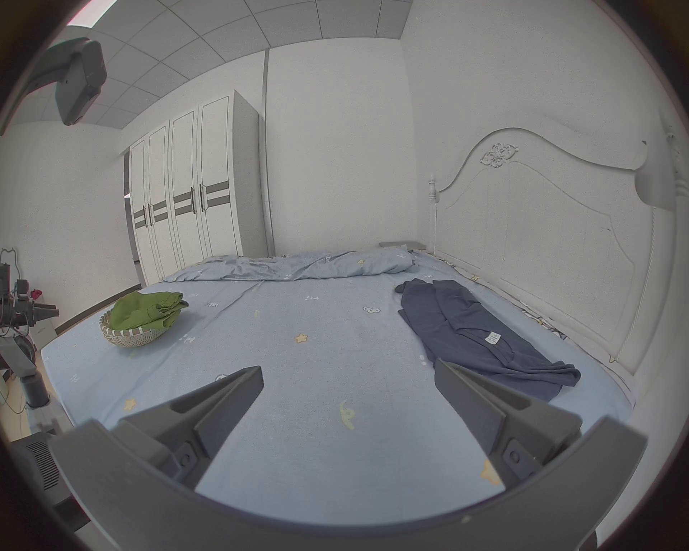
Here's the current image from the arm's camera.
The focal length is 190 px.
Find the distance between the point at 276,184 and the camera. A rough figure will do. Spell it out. one thousand seven hundred forty millimetres
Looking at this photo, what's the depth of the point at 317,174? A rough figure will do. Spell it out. one thousand seven hundred ten millimetres
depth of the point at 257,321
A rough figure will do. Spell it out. five hundred twenty-three millimetres
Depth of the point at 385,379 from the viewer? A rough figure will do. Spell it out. three hundred eleven millimetres
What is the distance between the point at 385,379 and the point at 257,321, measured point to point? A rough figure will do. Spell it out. four hundred millimetres
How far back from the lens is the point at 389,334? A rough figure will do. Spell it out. four hundred forty-four millimetres
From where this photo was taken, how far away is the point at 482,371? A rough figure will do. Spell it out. two hundred seventy-seven millimetres
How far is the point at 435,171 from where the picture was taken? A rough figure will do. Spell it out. one thousand one hundred seventy millimetres
